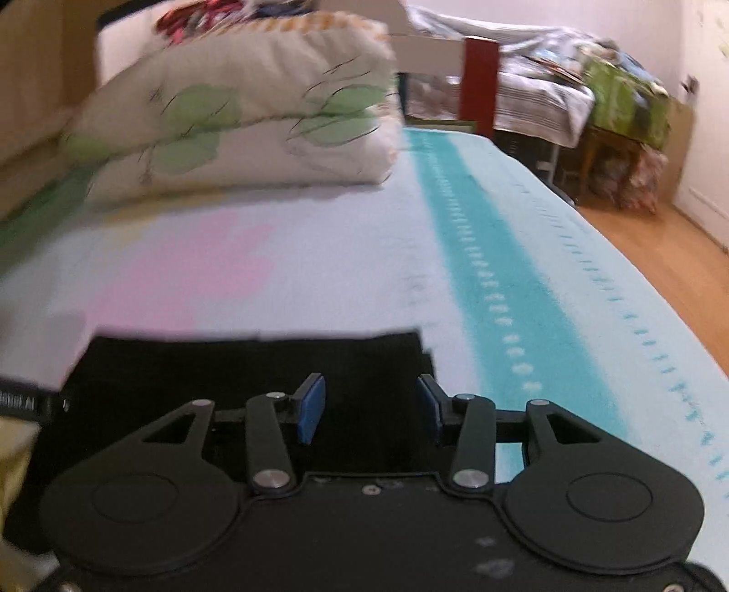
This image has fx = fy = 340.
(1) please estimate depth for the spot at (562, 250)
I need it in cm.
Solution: 39.4
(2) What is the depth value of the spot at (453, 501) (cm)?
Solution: 5.3
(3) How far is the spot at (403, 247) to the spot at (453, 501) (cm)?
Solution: 34.9
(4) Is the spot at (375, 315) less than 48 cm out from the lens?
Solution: yes
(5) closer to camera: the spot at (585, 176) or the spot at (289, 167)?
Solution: spot at (289, 167)
